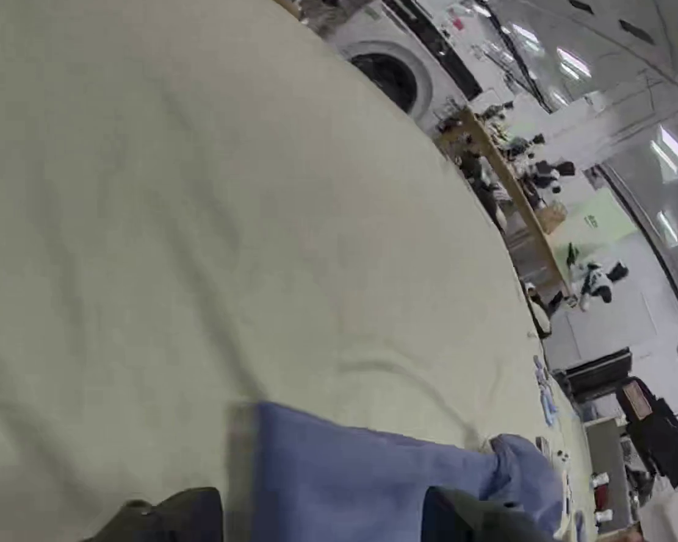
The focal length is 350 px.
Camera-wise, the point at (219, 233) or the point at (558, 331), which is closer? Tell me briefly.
That's the point at (219, 233).
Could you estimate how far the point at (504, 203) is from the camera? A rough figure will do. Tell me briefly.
Depth: 14 feet.
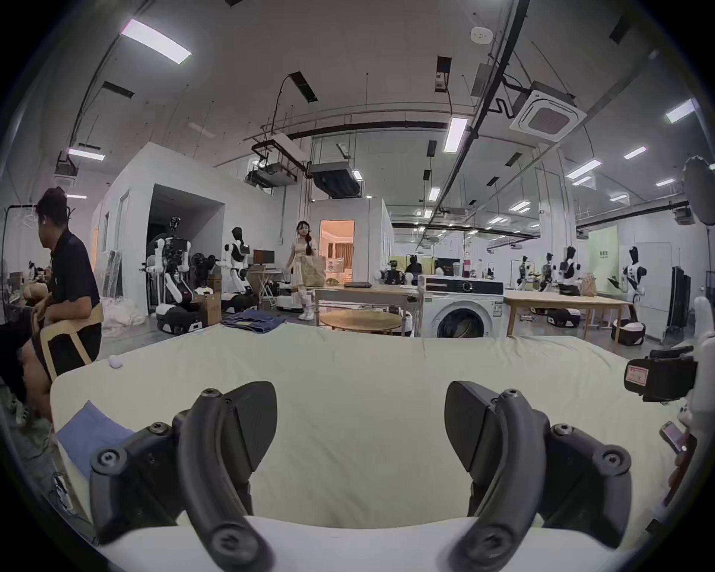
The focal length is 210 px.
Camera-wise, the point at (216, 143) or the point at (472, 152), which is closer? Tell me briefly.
That's the point at (216, 143).
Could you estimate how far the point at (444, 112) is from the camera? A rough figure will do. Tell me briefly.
Depth: 10 feet.
